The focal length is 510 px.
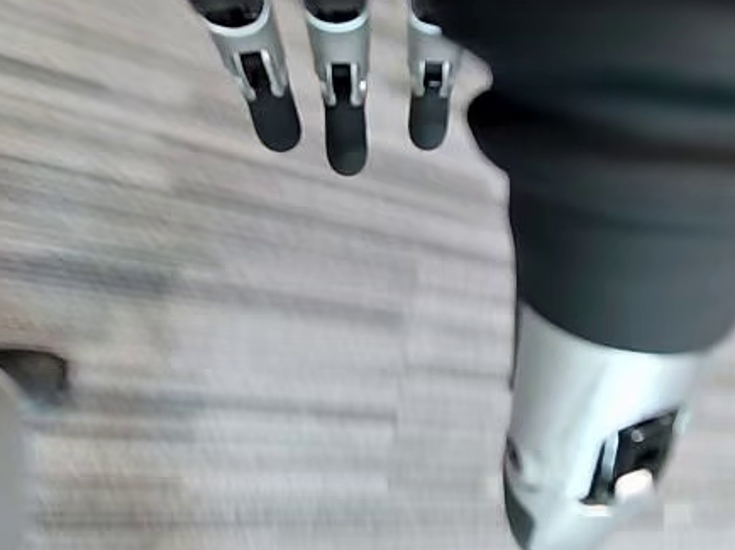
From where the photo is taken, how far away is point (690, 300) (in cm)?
5.9

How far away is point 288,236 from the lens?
59.6 cm

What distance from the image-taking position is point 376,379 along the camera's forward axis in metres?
0.620

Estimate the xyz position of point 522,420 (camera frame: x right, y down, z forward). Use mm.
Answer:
(26, 24, 85)

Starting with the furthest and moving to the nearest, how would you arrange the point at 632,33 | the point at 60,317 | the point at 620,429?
the point at 60,317, the point at 620,429, the point at 632,33

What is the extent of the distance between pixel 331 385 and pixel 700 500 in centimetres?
62.9

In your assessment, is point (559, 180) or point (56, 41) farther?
point (56, 41)

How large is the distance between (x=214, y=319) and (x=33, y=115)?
266mm

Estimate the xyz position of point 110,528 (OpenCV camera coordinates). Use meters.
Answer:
(-0.245, 0.243, 0.526)

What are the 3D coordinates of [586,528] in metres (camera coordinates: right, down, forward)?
(0.038, 0.044, 0.089)

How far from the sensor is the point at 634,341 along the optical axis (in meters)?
0.065

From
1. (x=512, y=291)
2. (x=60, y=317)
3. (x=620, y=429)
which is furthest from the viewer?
(x=512, y=291)

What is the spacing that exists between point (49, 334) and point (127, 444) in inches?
5.15

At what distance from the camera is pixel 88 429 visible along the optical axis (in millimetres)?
526

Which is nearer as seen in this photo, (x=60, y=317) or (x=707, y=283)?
(x=707, y=283)

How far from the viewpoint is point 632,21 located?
0.048m

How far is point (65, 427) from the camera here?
1.700 ft

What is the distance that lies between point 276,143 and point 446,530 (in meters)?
0.602

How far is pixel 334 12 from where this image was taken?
12.9cm

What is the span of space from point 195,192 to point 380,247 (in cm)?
22.0

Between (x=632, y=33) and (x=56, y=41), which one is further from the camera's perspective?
(x=56, y=41)

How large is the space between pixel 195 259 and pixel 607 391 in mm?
540

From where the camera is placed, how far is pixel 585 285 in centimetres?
6.5
